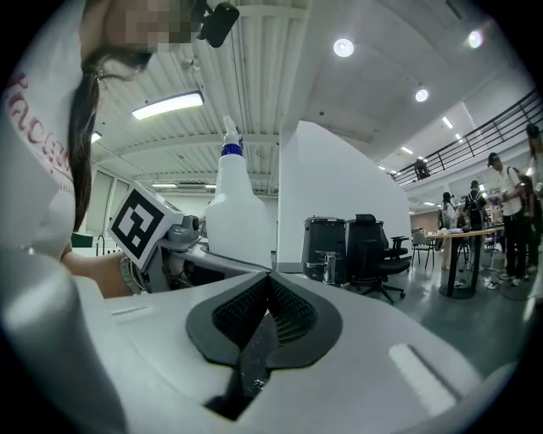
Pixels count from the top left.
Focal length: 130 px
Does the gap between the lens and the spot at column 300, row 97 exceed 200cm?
Nope.
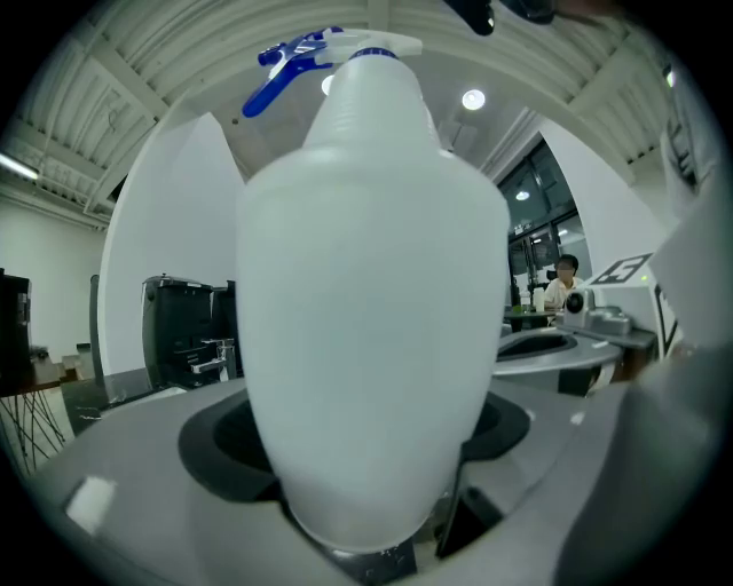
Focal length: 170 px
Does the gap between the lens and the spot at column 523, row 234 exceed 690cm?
Nope.
